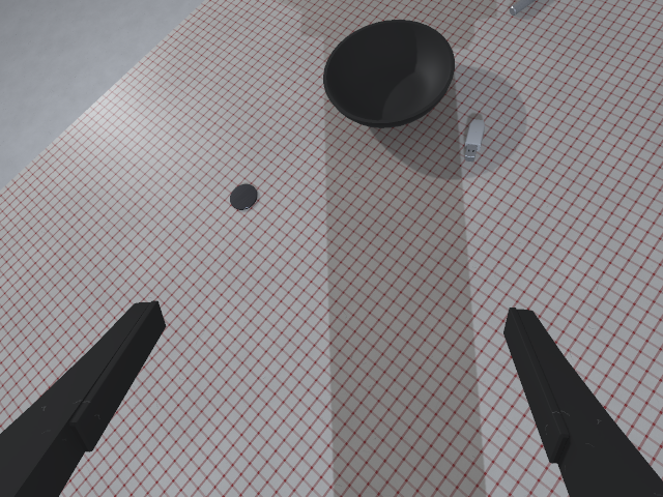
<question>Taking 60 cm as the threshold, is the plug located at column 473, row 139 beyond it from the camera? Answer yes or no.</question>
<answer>No.</answer>
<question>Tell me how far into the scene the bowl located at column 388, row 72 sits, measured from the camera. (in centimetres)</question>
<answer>Approx. 40.6 cm.</answer>
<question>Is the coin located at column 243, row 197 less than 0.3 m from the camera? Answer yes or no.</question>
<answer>No.</answer>
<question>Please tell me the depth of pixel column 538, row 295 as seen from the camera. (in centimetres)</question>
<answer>Approx. 30.4 cm.</answer>
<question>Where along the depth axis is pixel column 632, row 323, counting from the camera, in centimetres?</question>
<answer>Approx. 28.3 cm.</answer>
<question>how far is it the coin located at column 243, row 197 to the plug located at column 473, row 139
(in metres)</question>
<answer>Approx. 0.205 m.</answer>
